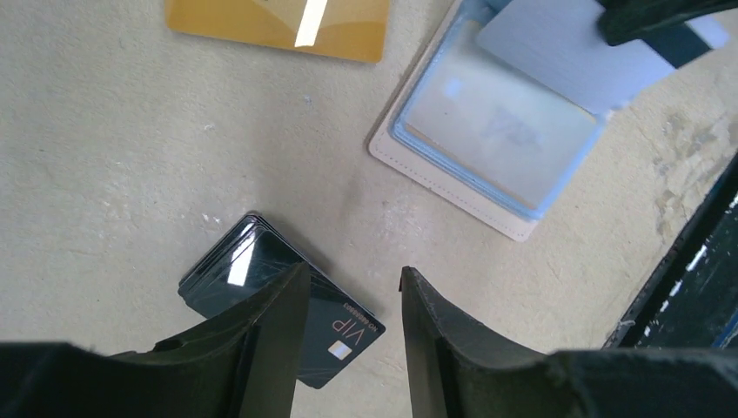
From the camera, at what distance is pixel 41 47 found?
0.476ft

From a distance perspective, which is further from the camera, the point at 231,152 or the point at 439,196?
the point at 439,196

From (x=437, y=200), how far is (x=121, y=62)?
0.154 m

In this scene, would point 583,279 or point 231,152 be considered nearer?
point 231,152

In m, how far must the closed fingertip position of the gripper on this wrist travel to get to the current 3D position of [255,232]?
0.057

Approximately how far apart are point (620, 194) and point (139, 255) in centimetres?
26.0

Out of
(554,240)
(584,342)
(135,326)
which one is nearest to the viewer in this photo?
(135,326)

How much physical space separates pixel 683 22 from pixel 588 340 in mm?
199

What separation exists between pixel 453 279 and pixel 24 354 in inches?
7.82

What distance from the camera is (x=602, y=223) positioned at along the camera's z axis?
22.0 centimetres

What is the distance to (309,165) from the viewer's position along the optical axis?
17.8cm

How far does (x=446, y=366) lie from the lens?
6.1cm

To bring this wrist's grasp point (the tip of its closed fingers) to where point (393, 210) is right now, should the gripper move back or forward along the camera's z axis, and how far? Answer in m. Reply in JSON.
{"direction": "forward", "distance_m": 0.045}

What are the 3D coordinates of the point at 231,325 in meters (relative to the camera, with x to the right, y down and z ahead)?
(-0.032, 0.026, 0.084)

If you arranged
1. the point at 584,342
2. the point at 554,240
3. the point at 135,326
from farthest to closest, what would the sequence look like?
the point at 584,342 > the point at 554,240 > the point at 135,326

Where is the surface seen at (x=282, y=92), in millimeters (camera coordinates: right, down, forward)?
(-41, -53, 166)

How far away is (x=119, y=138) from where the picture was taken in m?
0.160

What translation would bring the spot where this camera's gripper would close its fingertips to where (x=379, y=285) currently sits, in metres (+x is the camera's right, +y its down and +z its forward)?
(0.010, 0.016, 0.058)

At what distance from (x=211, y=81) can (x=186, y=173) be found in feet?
0.141

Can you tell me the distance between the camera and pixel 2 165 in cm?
15.6

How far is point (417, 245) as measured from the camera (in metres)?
0.202

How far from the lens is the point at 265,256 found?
17.8cm

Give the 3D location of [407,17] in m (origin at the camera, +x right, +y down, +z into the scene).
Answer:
(0.015, -0.086, 0.165)

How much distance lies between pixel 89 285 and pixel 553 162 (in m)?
0.243

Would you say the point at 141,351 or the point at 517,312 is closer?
the point at 141,351

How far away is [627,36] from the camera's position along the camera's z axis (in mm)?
133

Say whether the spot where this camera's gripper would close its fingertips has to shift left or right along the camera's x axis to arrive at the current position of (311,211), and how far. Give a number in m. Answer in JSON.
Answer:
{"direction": "left", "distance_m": 0.023}
